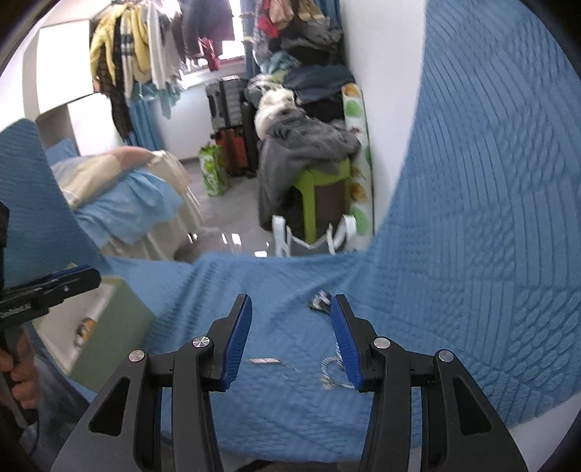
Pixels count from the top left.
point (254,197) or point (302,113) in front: point (302,113)
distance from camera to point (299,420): 8 inches
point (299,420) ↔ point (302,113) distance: 37 inches
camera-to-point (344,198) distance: 34 inches
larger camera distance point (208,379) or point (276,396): point (276,396)
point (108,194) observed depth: 21 inches
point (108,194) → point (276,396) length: 29 inches
